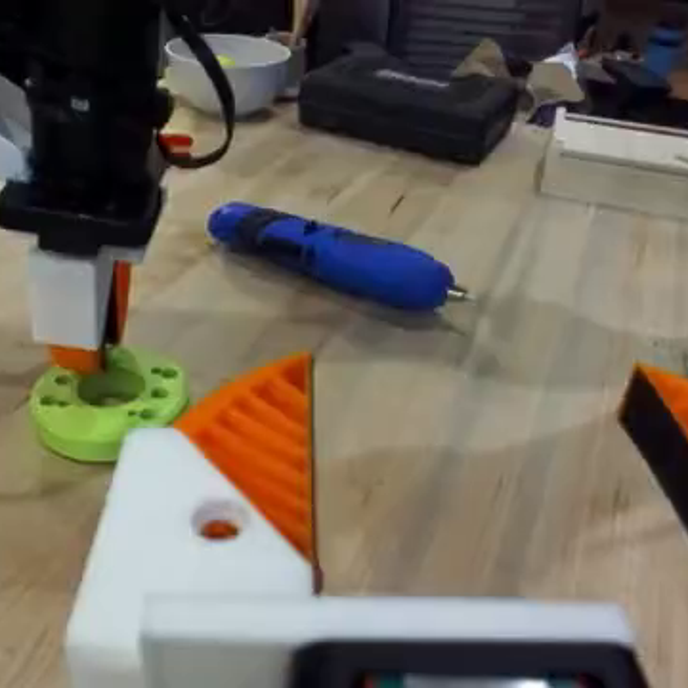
**Question:** For the white bowl and the round green disc, which is farther from the camera?
**Answer:** white bowl

**Question:** How much does the black case located at [446, 117] measure along its longest side? Give it in millimetres.
**Answer:** 247

**Question:** i need the depth for the black case located at [446, 117]
Give it in millimetres.
**Answer:** 757

